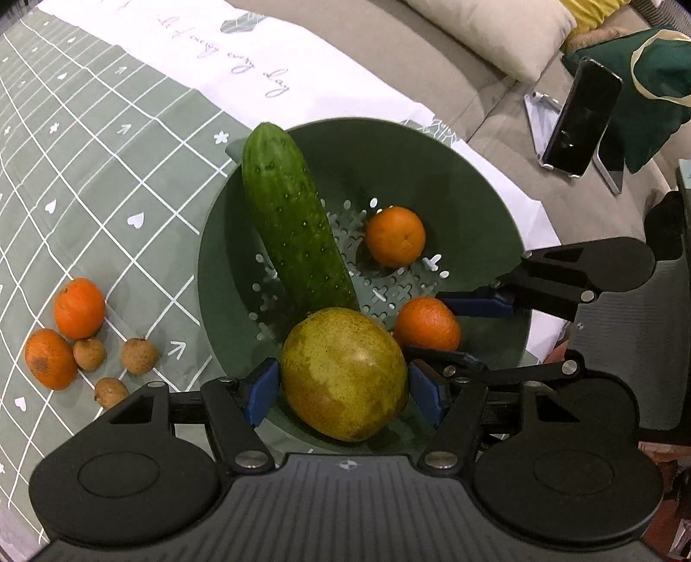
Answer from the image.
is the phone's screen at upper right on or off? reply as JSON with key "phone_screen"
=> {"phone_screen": "off"}
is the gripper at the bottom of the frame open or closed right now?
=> It's open, with its jaws spread around a large round yellow-green fruit.
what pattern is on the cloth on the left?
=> It has a grid of white lines with small white motifs such as hearts, stars and arrows.
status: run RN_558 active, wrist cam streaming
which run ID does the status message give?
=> The run ID is RN_558.
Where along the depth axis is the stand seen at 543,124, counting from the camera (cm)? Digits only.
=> 34.0
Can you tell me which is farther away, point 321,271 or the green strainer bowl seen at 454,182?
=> green strainer bowl seen at 454,182
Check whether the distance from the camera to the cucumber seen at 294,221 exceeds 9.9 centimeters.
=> Yep.
